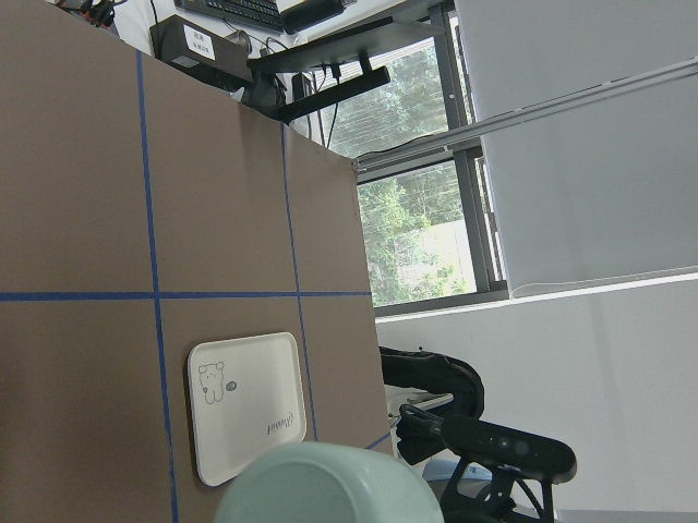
Query: distance camera point 179,471
Report lengths in centimeters.
Result: 74.4 cm
Query: What's the range from the camera to point 24,189? Report lengths in centimeters.
Result: 60.6 cm
Query: Of point 76,371 and point 238,422, which has the smaller depth?
Result: point 76,371
Query: Between point 24,189 and point 159,207, what's the distance? Report lengths in centimeters.
Result: 20.8 cm
Query: How far off is point 653,371 from whoever took this picture? Report lengths in centimeters.
Result: 193.4 cm
